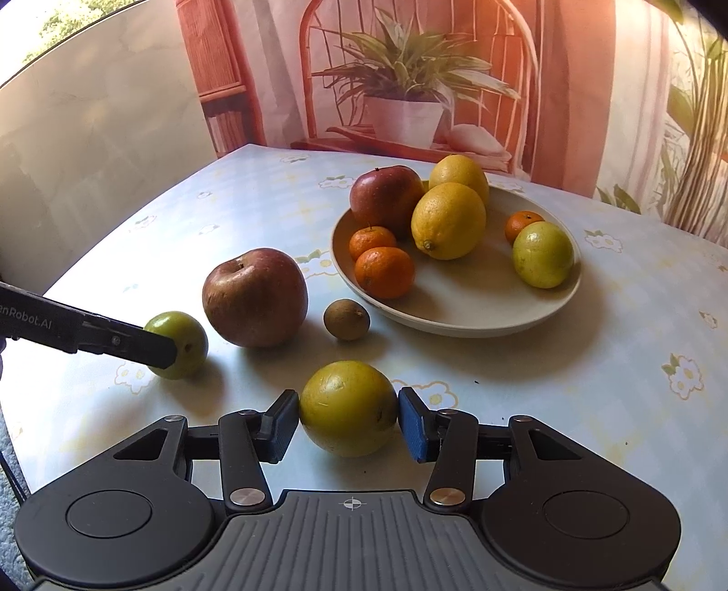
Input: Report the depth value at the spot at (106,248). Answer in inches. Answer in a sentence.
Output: It's 14.9in away.
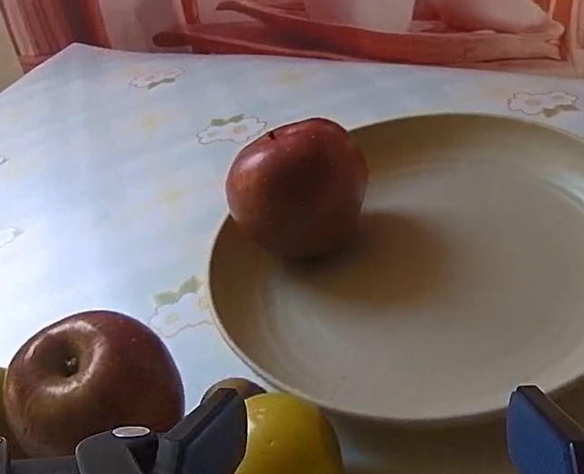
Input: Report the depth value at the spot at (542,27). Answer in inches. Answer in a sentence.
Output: It's 20.0in away.
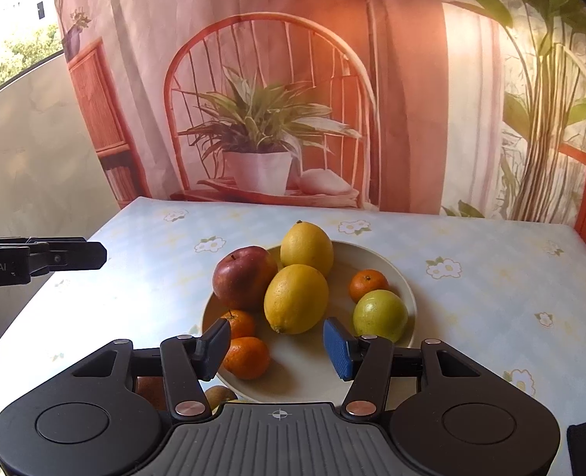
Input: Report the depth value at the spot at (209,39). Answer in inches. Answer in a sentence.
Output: It's 15.4in away.
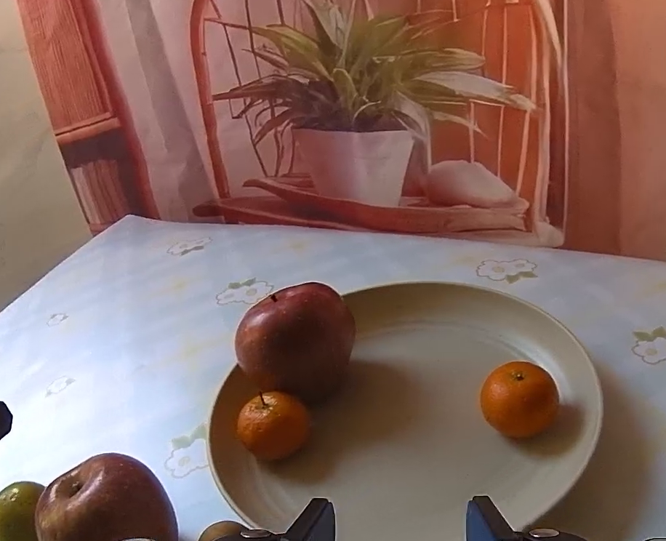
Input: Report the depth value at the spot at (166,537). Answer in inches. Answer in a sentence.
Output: It's 8.2in away.
